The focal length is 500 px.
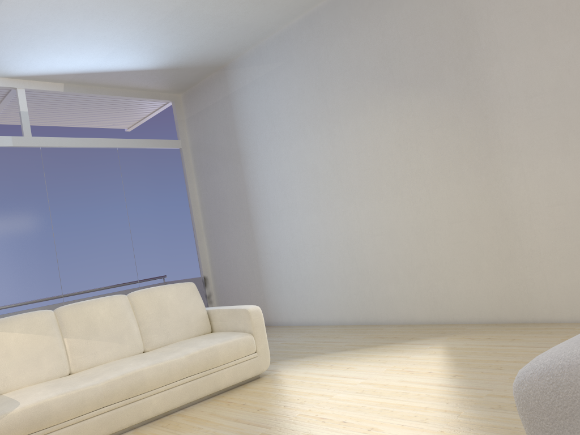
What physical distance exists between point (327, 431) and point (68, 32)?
4.70m

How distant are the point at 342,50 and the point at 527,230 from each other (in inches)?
105

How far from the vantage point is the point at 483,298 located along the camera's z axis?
14.8ft

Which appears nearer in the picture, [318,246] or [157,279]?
[318,246]

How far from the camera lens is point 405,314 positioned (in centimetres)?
513

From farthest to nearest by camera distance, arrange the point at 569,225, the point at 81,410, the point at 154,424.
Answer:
1. the point at 569,225
2. the point at 154,424
3. the point at 81,410

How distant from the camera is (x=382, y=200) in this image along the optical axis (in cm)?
522

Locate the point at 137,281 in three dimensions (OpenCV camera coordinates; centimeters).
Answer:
(-206, 86, 679)

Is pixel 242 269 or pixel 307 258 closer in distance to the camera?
pixel 307 258

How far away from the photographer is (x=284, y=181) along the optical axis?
6234mm

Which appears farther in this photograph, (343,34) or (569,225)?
(343,34)

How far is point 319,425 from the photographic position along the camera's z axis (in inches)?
109

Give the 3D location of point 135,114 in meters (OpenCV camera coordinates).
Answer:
(-2.47, -1.64, 8.02)

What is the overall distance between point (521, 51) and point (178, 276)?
5177 mm

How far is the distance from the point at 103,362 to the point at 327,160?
3.19 metres

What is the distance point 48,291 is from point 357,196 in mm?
3828

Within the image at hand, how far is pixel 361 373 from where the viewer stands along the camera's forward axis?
363cm

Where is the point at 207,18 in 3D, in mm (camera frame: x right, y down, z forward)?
(-900, -2158, 5445)

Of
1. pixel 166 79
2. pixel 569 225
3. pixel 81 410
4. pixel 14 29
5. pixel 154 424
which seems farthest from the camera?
pixel 166 79

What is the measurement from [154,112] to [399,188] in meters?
4.66

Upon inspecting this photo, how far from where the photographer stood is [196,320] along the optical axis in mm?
4320

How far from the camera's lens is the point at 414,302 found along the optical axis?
16.5ft

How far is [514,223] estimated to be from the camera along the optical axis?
4.26 metres
